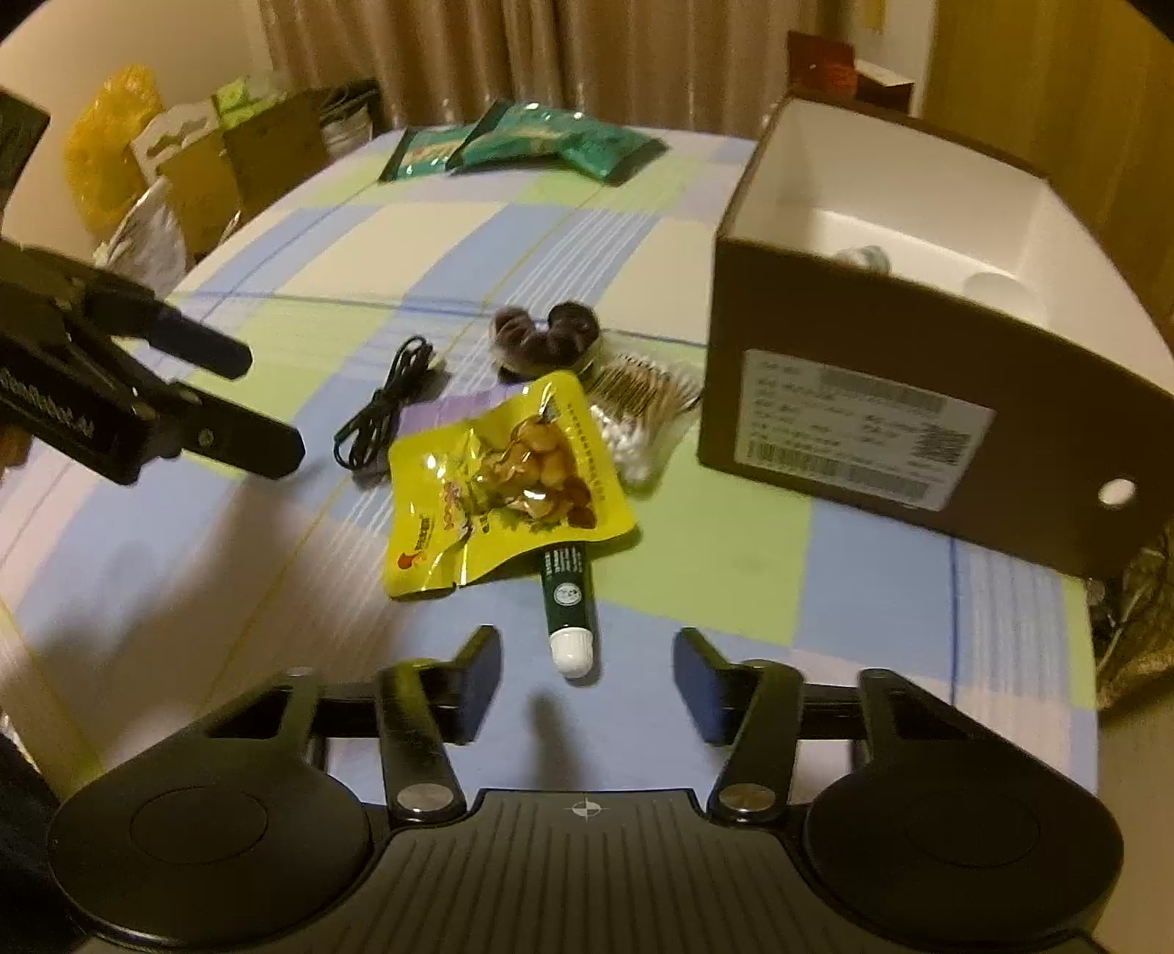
Figure out the length of the yellow snack packet. Answer in inches. Answer in a sentence.
Measured end to end, the yellow snack packet is approximately 4.1 in.
I'd like to know the distance between the brown box near (x=984, y=392) and the yellow snack packet near (x=499, y=485). Answer in inches. Answer in a sentence.
Going straight from the brown box near (x=984, y=392) to the yellow snack packet near (x=499, y=485) covers 7.7 in.
Can you tell how far the yellow snack packet is from the camera (inches)? Answer in a sentence.
By my estimate, the yellow snack packet is 8.9 in from the camera.
